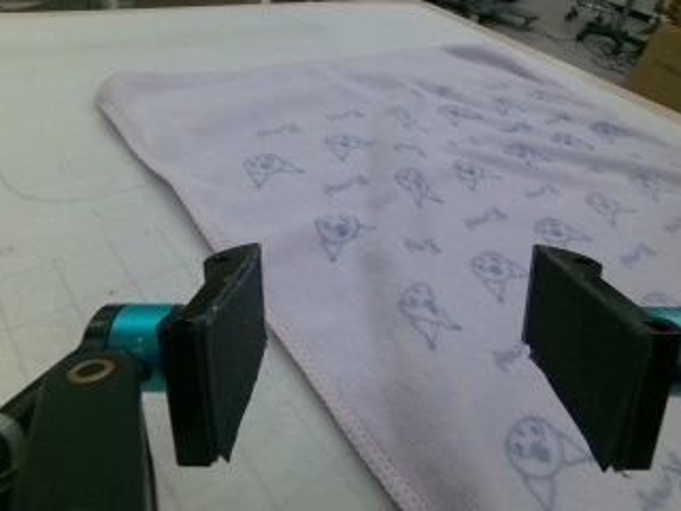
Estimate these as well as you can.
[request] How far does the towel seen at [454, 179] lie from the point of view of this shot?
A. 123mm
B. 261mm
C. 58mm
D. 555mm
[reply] B.
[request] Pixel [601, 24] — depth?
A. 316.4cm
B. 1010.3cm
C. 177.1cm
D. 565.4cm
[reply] A.
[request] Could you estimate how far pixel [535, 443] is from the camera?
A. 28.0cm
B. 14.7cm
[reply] B.
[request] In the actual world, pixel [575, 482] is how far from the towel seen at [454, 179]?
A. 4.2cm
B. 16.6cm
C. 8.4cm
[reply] B.
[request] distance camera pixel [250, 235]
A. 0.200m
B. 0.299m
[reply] A.
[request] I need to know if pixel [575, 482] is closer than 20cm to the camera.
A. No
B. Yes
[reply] B.
